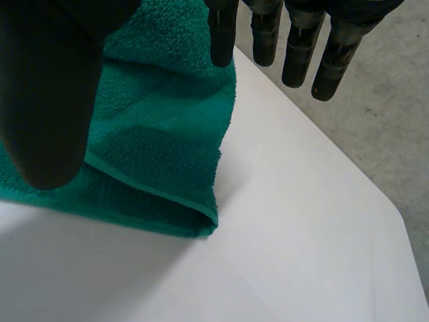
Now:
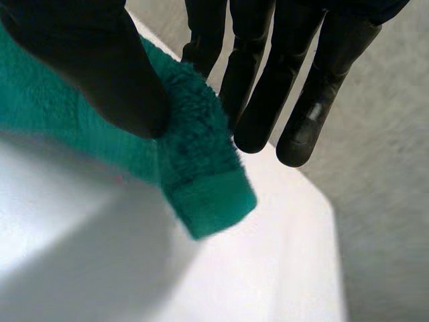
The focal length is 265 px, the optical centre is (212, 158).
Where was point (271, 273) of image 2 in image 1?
[363, 293]
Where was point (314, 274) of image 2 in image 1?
[403, 295]
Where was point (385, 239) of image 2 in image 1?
out of view
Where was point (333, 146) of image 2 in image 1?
[408, 149]
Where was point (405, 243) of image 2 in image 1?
out of view
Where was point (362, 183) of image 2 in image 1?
out of view
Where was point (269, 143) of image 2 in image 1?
[331, 142]
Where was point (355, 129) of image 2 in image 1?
out of view
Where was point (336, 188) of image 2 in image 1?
[406, 195]
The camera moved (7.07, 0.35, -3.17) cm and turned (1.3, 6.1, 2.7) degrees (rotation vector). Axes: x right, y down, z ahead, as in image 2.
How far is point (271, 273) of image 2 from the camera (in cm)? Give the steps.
Match in image 1: (363, 293)
Lens distortion: small
Without the rotation = (363, 293) rotated by (-1.3, -6.1, -2.7) degrees = (335, 287)
Disparity in x = 335 - 271 = 64 px
Pixels from centre = 335 - 212 = 123 px
Depth = (focal length * move right - pixels from centre * move ahead) / disparity = (265 * 7.07 - 123 * (-3.17)) / 64 = (1873.55 - (-389.91)) / 64 = 2263.46 / 64 = 35.4 cm
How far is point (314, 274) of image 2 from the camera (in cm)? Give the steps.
Match in image 1: (403, 295)
Lens distortion: small
Without the rotation = (403, 295) rotated by (-1.3, -6.1, -2.7) degrees = (371, 285)
Disparity in x = 371 - 314 = 57 px
Pixels from centre = 371 - 212 = 159 px
Depth = (focal length * move right - pixels from centre * move ahead) / disparity = (265 * 7.07 - 159 * (-3.17)) / 57 = (1873.55 - (-504.03)) / 57 = 2377.58 / 57 = 41.7 cm
